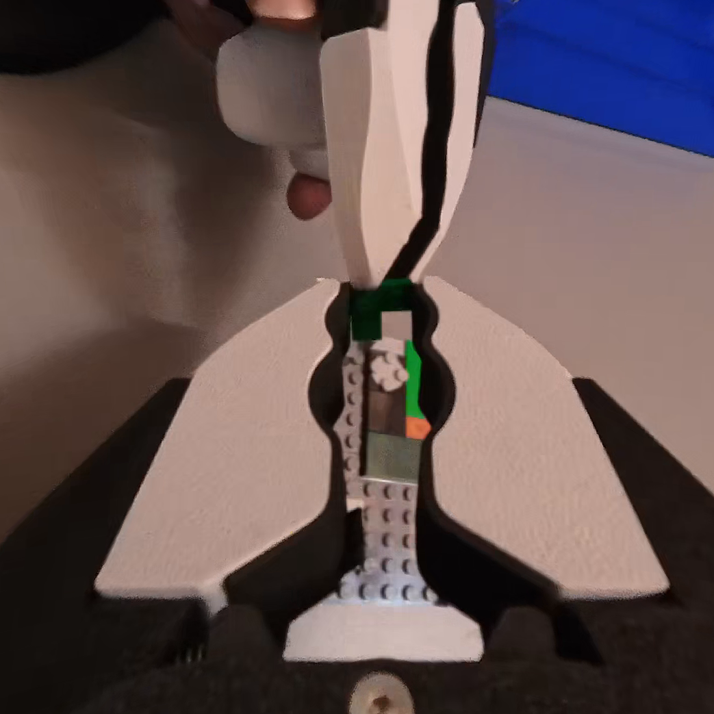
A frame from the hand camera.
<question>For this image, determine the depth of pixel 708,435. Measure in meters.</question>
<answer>0.294 m</answer>
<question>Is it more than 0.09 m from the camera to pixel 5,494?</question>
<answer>yep</answer>
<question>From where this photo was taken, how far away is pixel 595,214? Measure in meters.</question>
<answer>0.320 m</answer>
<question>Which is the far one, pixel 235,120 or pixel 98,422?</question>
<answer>pixel 98,422</answer>
